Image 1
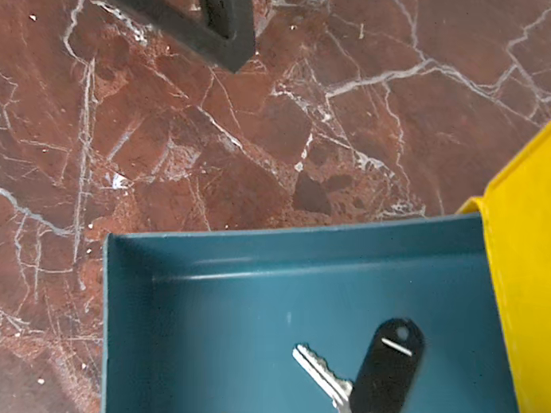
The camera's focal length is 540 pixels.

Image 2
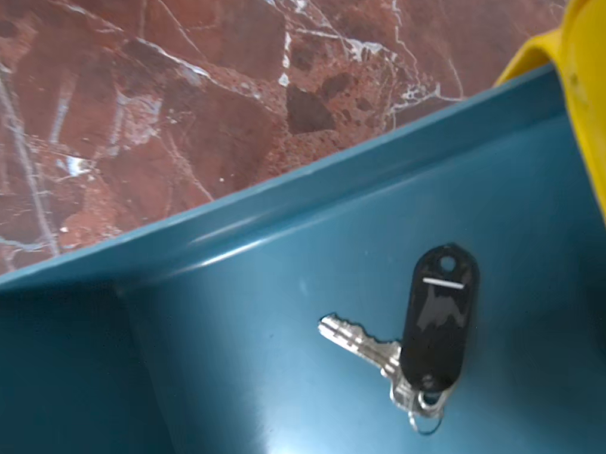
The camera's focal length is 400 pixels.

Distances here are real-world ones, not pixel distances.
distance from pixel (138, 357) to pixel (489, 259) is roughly 5.2 inches
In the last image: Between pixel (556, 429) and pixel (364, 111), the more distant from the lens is pixel (364, 111).
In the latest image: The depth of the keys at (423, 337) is 5.4 inches.
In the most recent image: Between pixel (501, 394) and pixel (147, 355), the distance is 5.2 inches.
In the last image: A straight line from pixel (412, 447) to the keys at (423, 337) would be 1.5 inches long.
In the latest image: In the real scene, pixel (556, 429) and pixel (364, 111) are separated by 6.8 inches, point to point.
